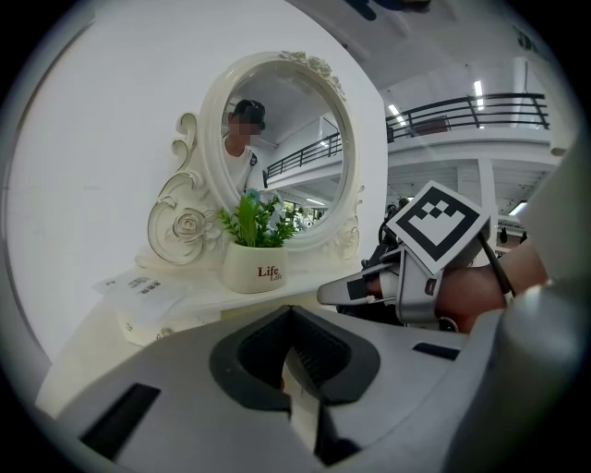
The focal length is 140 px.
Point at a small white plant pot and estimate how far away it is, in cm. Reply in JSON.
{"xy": [251, 270], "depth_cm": 21.5}
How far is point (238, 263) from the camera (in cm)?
21.5
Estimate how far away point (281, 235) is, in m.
0.264
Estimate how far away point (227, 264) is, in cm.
22.6
